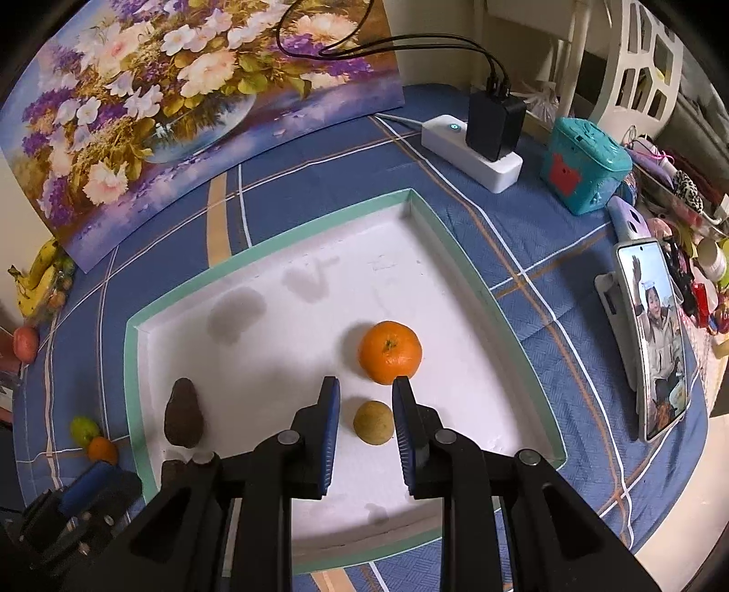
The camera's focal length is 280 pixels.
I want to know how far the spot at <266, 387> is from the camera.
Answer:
0.188 m
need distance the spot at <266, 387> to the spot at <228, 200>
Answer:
0.221 m
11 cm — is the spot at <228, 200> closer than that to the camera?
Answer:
no
